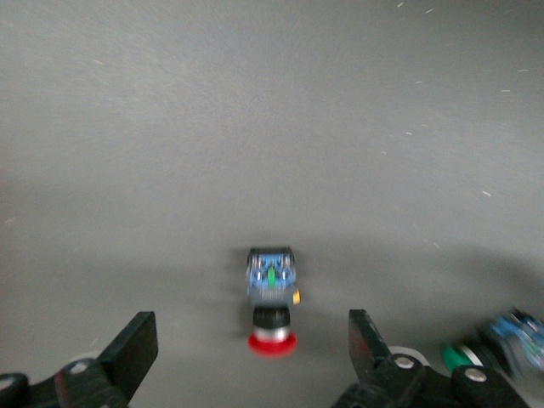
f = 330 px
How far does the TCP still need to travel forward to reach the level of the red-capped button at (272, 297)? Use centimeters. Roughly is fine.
8
